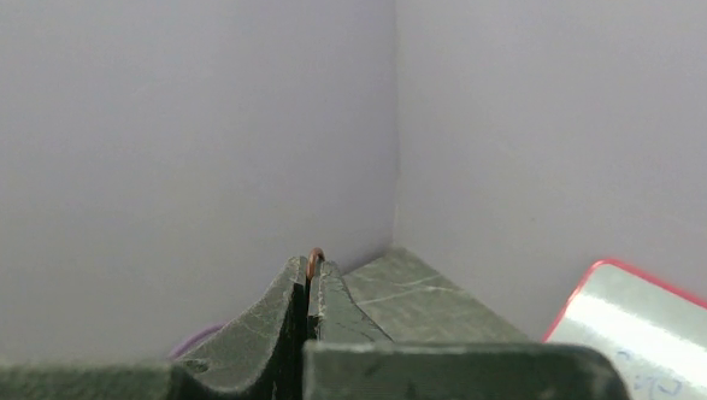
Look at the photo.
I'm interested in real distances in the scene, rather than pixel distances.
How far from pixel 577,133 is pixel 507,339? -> 0.375 metres
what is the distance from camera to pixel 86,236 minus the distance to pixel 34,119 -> 0.096 metres
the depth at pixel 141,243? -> 0.770 metres
